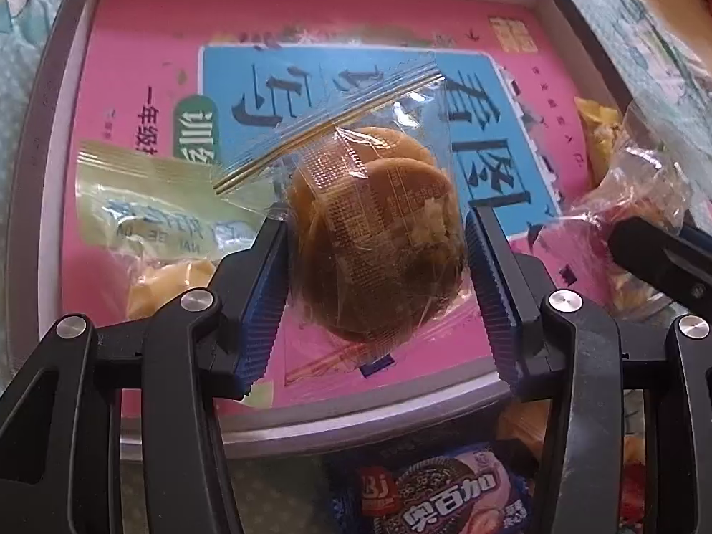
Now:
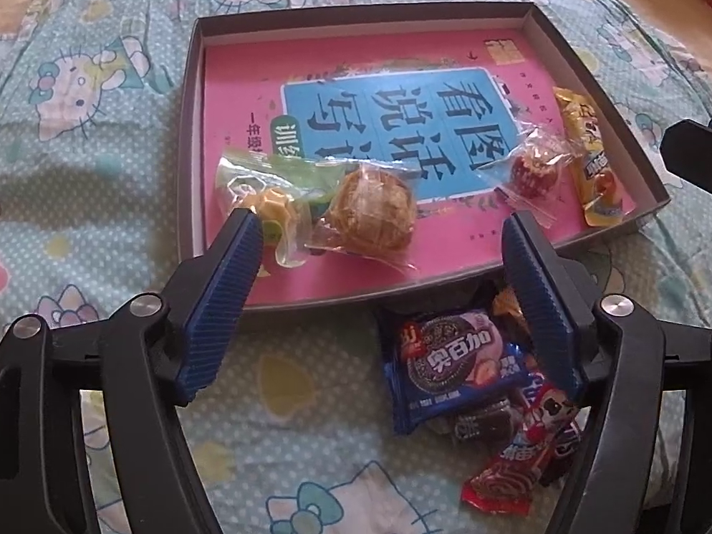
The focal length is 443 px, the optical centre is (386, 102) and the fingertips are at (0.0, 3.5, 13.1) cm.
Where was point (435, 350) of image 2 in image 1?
[415, 505]
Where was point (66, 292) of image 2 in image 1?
out of view
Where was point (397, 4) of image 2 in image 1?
out of view
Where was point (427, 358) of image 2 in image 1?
[404, 516]
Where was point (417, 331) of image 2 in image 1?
[391, 483]
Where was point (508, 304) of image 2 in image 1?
[517, 427]
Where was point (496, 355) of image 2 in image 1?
[501, 502]
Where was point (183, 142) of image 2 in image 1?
[34, 125]
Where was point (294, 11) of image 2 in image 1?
out of view
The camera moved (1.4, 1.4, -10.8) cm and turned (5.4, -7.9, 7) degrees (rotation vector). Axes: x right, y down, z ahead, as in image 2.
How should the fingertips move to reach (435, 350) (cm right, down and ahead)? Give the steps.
In image 1: (415, 505)
Lens distortion: too large to triangulate
Estimated depth ~ 19.0 cm
Right of the camera ~ 2.4 cm
Down from the camera ~ 12.0 cm
Offset = (right, down, depth) - fingertips = (2.4, 12.0, 19.0) - (0.0, 3.5, 13.1) = (2.4, 8.5, 5.9) cm
Would the fingertips close on that exact spot? no
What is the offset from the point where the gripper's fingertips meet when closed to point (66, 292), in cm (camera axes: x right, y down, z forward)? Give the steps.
In image 1: out of view, so can't triangulate
Estimated depth ~ 18.0 cm
Right of the camera ~ -17.6 cm
Down from the camera ~ 10.4 cm
Offset = (right, down, depth) - fingertips = (-17.6, 10.4, 18.0) - (0.0, 3.5, 13.1) = (-17.6, 6.9, 4.9) cm
Would the fingertips close on that exact spot? no
